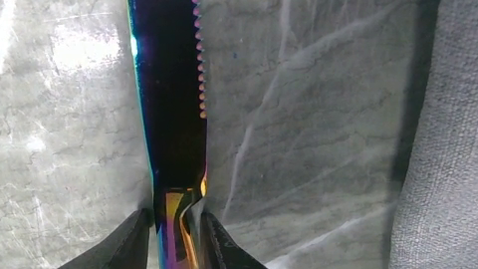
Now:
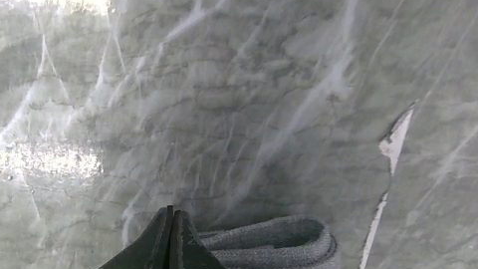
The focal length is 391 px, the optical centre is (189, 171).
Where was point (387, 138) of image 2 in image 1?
out of view
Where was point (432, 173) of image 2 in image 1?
out of view
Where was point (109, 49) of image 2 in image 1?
out of view
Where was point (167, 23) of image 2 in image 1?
out of view
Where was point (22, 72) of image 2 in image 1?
out of view
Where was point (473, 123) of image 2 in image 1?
out of view
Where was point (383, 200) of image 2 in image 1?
out of view
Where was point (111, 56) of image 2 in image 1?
out of view
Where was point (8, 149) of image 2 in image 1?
out of view
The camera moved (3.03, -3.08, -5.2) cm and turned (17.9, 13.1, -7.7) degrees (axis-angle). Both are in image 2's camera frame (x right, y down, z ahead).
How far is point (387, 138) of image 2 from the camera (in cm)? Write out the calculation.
Same point in image 1: out of view, so can't triangulate
Estimated depth ≈ 15.6 cm
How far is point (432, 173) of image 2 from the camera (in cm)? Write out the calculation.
Same point in image 1: out of view, so can't triangulate
Estimated depth ≈ 16.4 cm
